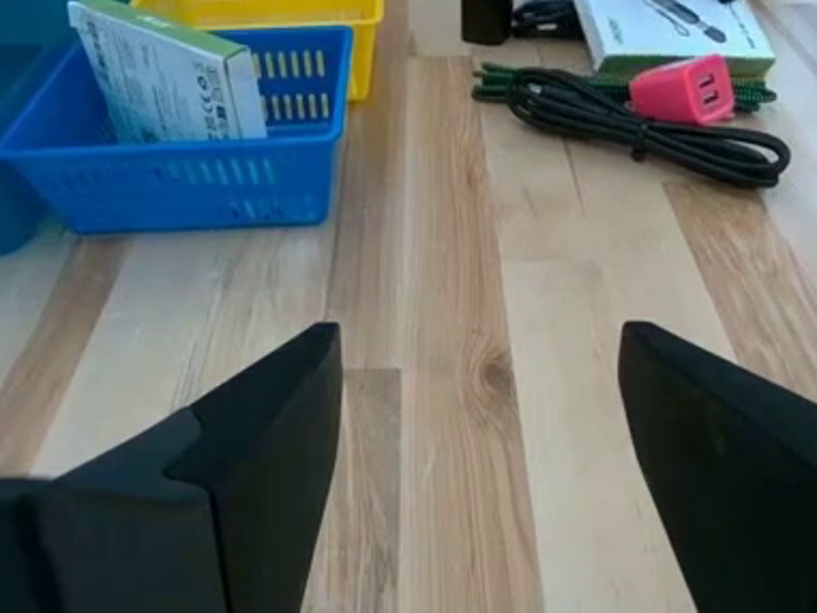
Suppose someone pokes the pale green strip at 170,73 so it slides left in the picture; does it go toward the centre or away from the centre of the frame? away from the centre
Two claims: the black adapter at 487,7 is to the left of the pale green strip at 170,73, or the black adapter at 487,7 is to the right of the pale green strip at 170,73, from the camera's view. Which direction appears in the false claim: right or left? left
